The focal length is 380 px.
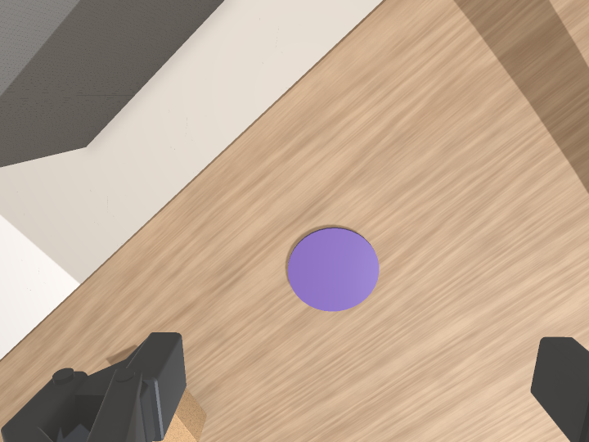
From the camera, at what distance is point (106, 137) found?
1251mm

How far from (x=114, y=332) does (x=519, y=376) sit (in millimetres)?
482

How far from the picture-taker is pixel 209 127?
123.4cm

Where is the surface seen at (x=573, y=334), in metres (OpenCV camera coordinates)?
(0.318, 0.129, 0.438)

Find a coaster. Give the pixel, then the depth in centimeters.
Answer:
[333, 269], 41.5 centimeters

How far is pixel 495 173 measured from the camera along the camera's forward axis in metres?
0.383

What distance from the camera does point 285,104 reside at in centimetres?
36.7

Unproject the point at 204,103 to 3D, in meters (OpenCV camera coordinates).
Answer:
(-0.283, -0.370, 1.212)

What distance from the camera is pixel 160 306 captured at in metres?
0.439

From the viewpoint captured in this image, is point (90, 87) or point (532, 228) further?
point (90, 87)

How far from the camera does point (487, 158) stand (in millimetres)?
378

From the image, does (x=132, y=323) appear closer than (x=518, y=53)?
No

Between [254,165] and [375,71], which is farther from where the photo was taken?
[254,165]

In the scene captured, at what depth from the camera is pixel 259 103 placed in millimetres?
1208

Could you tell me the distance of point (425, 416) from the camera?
478 millimetres

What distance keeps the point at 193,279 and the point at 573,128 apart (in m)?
0.414

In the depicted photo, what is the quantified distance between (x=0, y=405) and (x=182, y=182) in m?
0.883

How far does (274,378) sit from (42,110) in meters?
0.771
